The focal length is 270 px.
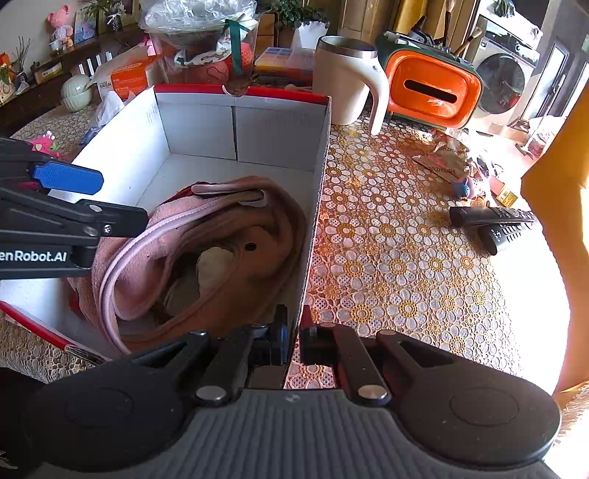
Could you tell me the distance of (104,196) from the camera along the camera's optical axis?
0.229 meters

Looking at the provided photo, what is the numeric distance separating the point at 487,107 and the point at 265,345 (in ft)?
6.815

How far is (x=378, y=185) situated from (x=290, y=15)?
146.0 cm

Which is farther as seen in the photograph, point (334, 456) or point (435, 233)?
point (435, 233)

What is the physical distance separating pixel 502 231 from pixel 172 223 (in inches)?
15.14

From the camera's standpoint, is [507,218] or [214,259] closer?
[214,259]

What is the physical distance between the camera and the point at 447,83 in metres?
0.345

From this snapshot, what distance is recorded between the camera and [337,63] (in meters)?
0.311

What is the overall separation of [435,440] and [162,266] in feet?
0.755

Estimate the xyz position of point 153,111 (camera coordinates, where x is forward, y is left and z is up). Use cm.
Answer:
(26.9, 16.4, 15.9)

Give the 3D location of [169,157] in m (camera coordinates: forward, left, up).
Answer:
(0.332, 0.165, 0.119)

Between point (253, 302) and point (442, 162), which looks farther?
point (442, 162)

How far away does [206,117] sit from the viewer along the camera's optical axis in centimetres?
28.3

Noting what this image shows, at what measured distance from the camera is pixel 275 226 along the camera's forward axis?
240 millimetres

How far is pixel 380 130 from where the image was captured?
1.341ft

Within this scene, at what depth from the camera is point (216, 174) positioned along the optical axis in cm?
31.9

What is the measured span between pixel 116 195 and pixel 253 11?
40.3 centimetres

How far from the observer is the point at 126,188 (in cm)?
26.3

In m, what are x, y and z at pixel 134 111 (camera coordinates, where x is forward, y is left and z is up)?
(0.237, 0.171, 0.145)

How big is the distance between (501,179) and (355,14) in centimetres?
145.3

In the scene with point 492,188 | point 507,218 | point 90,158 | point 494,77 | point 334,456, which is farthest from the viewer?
point 494,77

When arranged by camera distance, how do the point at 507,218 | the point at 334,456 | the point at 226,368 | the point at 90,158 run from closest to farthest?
the point at 334,456 → the point at 226,368 → the point at 90,158 → the point at 507,218

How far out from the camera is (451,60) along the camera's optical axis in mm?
310
